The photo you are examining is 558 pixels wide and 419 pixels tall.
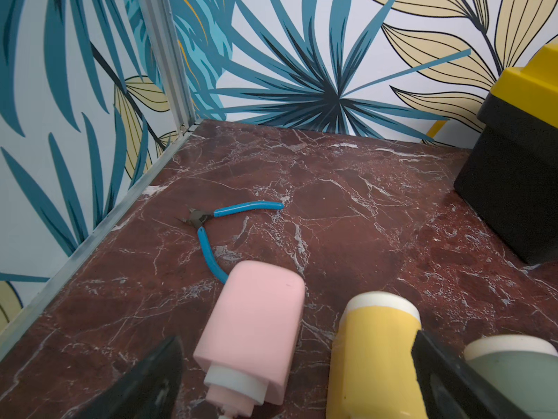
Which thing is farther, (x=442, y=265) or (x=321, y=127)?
(x=321, y=127)

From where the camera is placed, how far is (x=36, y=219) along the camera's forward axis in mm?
282

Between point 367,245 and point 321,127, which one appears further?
point 321,127

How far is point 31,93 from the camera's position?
265mm

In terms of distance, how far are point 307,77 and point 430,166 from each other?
270 mm

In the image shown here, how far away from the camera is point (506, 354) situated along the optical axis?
12.5cm

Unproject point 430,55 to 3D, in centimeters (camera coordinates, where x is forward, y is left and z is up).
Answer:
(37.7, -26.0, 24.6)

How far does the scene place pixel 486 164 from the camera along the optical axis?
0.281 m

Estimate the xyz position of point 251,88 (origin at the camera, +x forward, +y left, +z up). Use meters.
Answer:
(0.469, 0.051, 0.223)

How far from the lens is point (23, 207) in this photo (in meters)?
0.269

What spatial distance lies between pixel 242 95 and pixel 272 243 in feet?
1.087

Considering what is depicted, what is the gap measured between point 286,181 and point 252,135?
142mm

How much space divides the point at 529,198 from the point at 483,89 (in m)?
0.265

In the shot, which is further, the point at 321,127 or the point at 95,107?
the point at 321,127

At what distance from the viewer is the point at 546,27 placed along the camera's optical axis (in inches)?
12.96

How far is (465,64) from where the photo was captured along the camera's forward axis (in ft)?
1.235

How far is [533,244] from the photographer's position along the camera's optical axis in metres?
0.240
